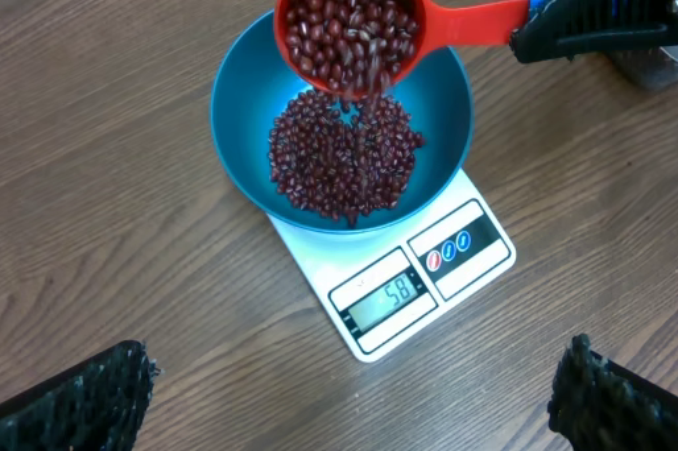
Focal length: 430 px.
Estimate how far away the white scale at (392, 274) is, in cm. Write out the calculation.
Actual size ≈ 15.2 cm
Opposite edges: (316, 293), (478, 192)
Size in the image = √((478 - 316)² + (293 - 192)²) = 191 px
Depth = focal length × actual size / size in the image = 430 × 15.2 / 191 = 34.2 cm
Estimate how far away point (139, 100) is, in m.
0.378
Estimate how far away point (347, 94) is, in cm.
19.6
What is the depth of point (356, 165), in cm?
31.8
